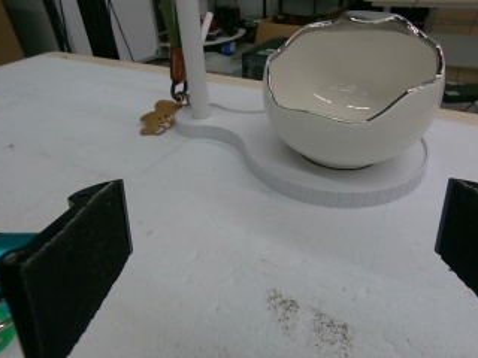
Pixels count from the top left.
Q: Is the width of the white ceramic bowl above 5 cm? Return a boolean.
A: true
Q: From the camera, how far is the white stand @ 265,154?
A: 28.9 cm
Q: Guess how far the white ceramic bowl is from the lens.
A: 29.8 cm
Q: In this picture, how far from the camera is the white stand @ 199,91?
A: 33.6 cm
